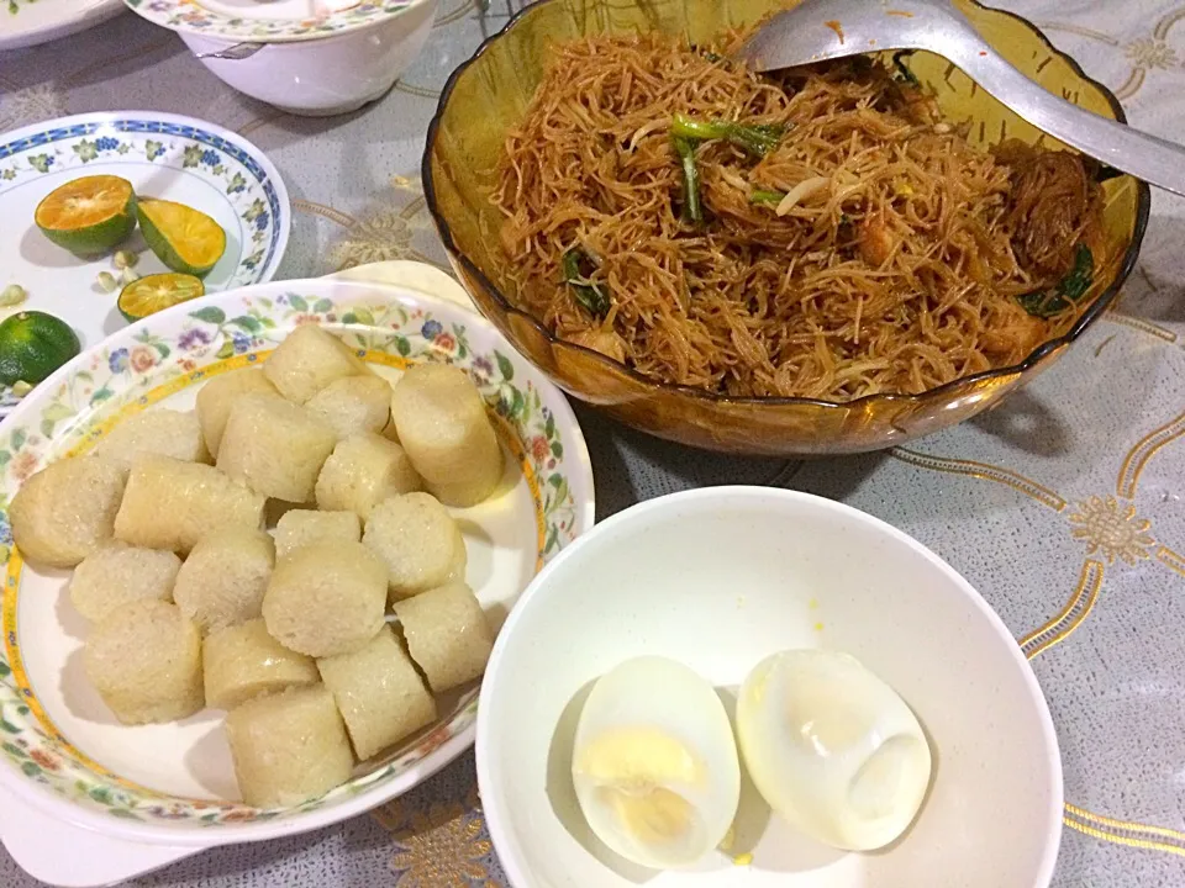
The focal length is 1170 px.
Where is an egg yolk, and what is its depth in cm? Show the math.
Position in the image: (643, 781)
Edge pixels: (602, 734), (686, 834)
Span in pixels = √((686 − 602)² + (834 − 734)²) = 131 px
Actual span ≈ 3.2 cm
Distance from the camera = focal length × actual span ÷ span in pixels = 1170 × 3.2 ÷ 131 = 28.6 cm
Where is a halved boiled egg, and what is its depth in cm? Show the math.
Position in the image: (656, 762)
Edge pixels: (641, 659), (670, 866)
Span in pixels = √((670 − 641)² + (866 − 659)²) = 209 px
Actual span ≈ 5.1 cm
Distance from the camera = focal length × actual span ÷ span in pixels = 1170 × 5.1 ÷ 209 = 28.6 cm
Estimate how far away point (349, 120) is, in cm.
56.0
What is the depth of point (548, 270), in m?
0.399
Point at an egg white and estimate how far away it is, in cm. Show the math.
Position in the image: (833, 749)
Edge pixels: (759, 665), (905, 828)
Span in pixels = √((905 − 759)² + (828 − 665)²) = 219 px
Actual span ≈ 5.4 cm
Distance from the camera = focal length × actual span ÷ span in pixels = 1170 × 5.4 ÷ 219 = 28.8 cm
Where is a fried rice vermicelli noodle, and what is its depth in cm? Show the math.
Position in the image: (780, 228)
Edge pixels: (499, 184), (1096, 258)
Span in pixels = √((1096 − 499)² + (258 − 184)²) = 602 px
Actual span ≈ 19.8 cm
Distance from the camera = focal length × actual span ÷ span in pixels = 1170 × 19.8 ÷ 602 = 38.5 cm
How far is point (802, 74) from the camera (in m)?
0.417
